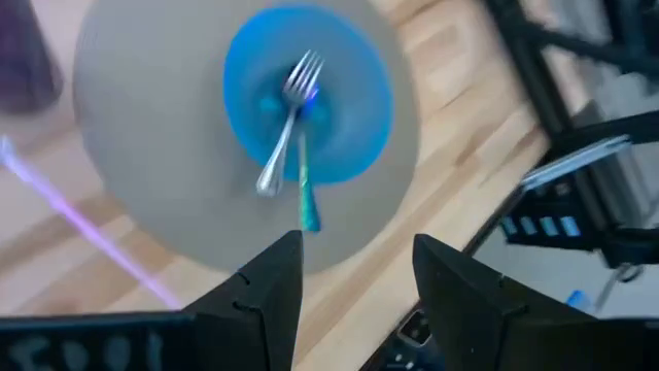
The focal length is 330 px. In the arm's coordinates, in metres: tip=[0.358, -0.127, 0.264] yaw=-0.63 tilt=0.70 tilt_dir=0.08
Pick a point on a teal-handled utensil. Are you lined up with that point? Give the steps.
Teal-handled utensil: at (308, 193)
Going straight down, the gripper lands at: (204, 227)
Offset right in the picture ≈ 0.067 m
Offset up in the picture ≈ 0.030 m
Picture right, in the arm's axes = (cos(yaw), sin(yaw)) = (cos(-0.63), sin(-0.63)) = (0.808, -0.589)
Picture up, in the arm's axes = (-sin(yaw), cos(yaw)) = (0.589, 0.808)
Move = offset right * picture right + offset up * picture up = 0.067 * (0.808, -0.589) + 0.030 * (0.589, 0.808) = (0.072, -0.015) m
New position = tip + move = (0.358, -0.127) + (0.072, -0.015) = (0.430, -0.142) m
Length of the move = sqrt(0.072^2 + (-0.015)^2) = 0.074 m
Lined up (within 0.02 m)? 0.074 >= 0.02, so no
